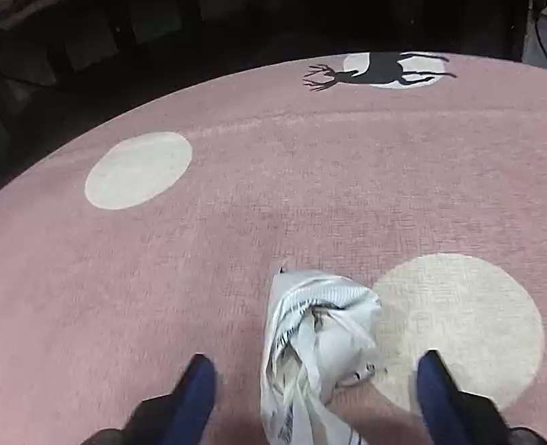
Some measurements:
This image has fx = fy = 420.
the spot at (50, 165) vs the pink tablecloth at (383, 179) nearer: The pink tablecloth at (383, 179).
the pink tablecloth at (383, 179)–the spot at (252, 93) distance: 13 cm.
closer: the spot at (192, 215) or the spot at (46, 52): The spot at (192, 215).
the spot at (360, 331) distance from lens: 12 cm.
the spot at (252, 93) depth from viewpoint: 28 cm.
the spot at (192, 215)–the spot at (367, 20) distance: 102 cm.
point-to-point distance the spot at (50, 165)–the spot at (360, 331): 25 cm.
